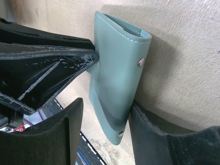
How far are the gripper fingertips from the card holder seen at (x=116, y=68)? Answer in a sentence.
The straight-line distance between the gripper tips and the card holder seen at (x=116, y=68) is 4.8 centimetres.
